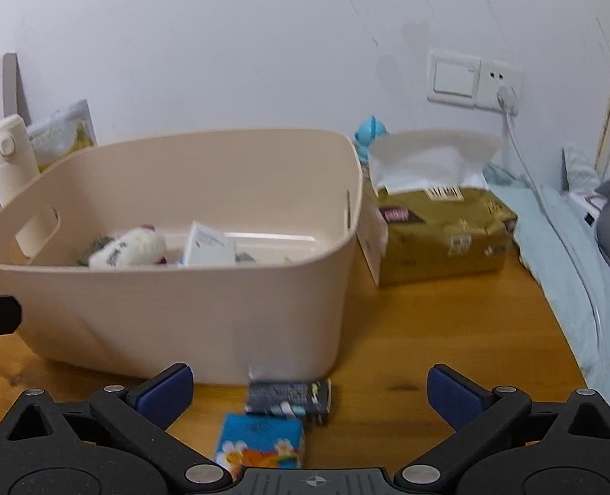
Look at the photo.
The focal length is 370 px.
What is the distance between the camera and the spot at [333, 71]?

21.3 inches

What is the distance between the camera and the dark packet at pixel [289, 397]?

8.1 inches

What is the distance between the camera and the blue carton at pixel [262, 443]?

7.2 inches

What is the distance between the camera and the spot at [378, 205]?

11.8 inches

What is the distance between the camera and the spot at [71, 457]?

2.0 inches

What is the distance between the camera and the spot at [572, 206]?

16.0 inches

